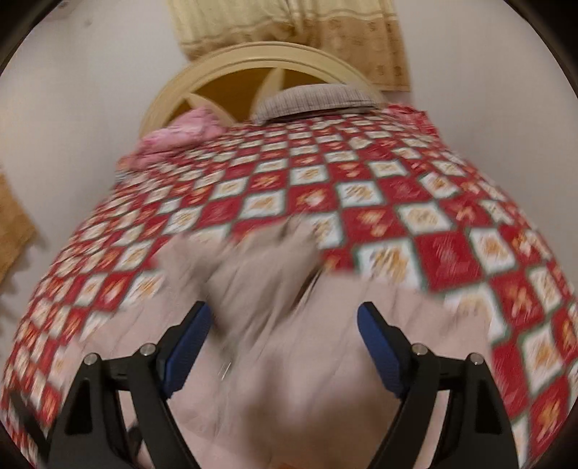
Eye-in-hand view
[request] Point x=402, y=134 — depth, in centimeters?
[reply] 60.4 centimeters from the camera.
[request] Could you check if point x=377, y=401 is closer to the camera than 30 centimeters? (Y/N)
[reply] Y
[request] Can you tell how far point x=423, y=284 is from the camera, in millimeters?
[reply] I'd estimate 216 millimeters.
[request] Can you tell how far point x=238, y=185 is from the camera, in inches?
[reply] Around 18.5 inches.
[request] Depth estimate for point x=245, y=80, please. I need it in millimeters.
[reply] Roughly 1052 millimeters.
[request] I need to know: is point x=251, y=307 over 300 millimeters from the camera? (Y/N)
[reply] N
